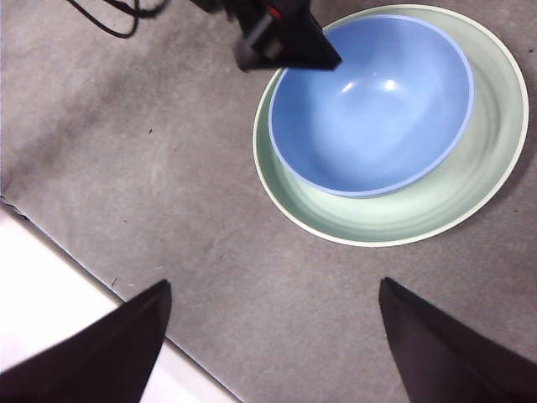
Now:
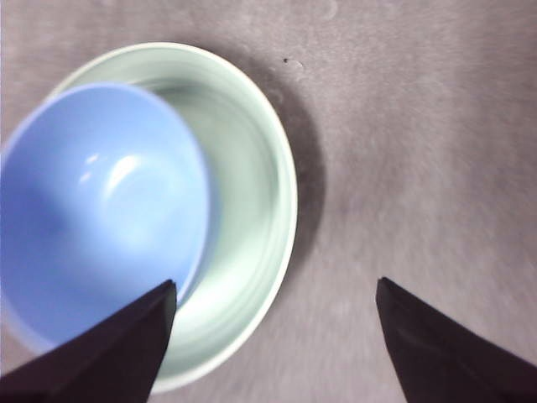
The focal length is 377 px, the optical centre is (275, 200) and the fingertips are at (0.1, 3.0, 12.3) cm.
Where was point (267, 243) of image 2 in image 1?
[462, 187]
